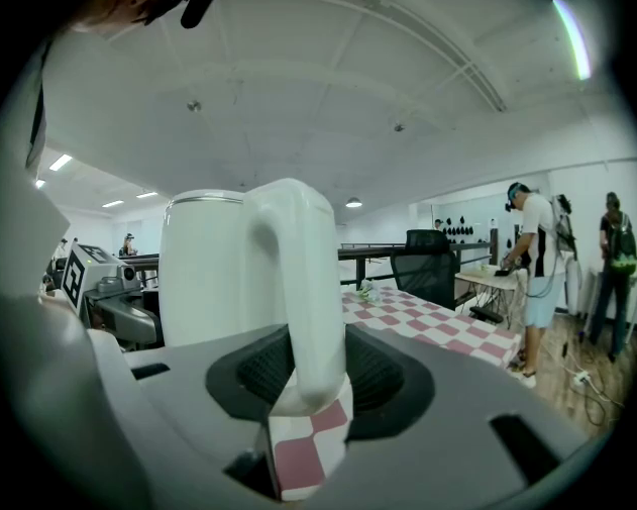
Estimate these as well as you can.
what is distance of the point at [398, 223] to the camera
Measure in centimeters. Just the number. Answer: 450
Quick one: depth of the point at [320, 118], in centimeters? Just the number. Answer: 240
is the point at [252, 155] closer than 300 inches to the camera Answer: yes
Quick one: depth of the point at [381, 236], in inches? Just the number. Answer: 209
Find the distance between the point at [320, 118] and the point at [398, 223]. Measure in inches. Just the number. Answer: 145
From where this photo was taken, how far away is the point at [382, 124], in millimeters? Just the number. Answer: 2482
